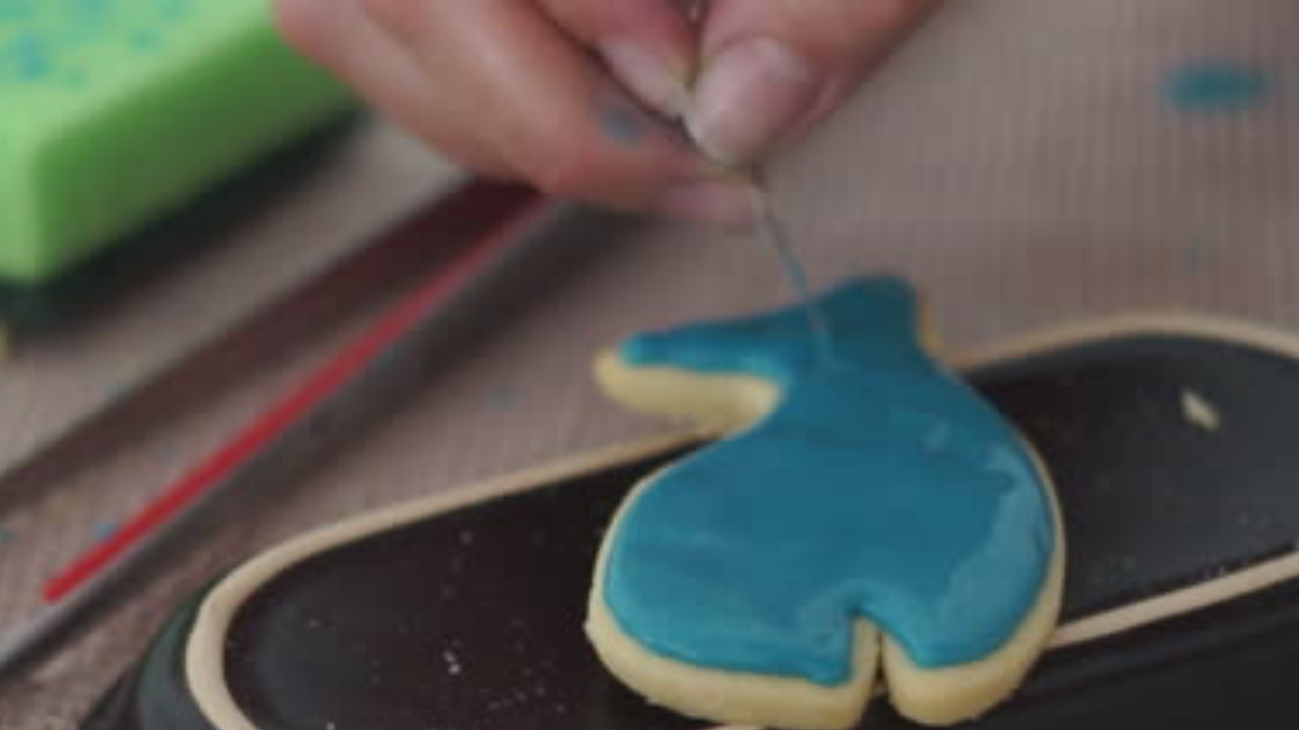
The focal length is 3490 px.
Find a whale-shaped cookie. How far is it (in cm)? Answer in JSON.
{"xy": [825, 525], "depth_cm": 38.0}
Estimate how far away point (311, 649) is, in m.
0.38
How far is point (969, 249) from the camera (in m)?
0.50
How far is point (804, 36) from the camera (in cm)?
39.3
